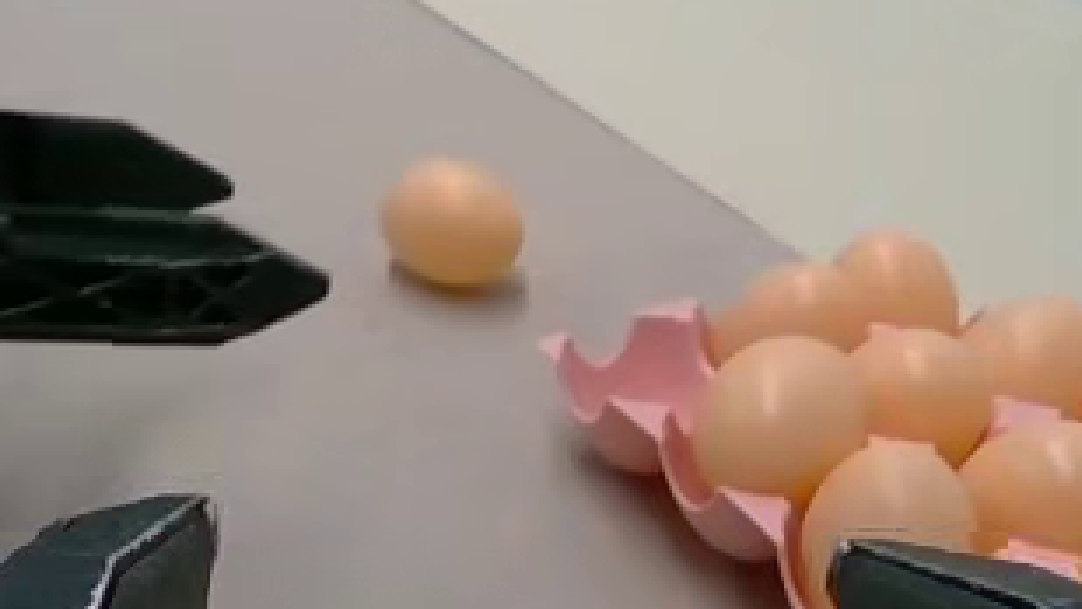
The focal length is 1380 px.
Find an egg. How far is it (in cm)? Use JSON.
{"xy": [453, 222], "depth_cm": 43.5}
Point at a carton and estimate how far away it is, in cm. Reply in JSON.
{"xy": [604, 372], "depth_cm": 38.8}
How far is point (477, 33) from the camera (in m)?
0.680
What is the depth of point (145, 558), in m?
0.081
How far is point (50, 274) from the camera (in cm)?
28.1
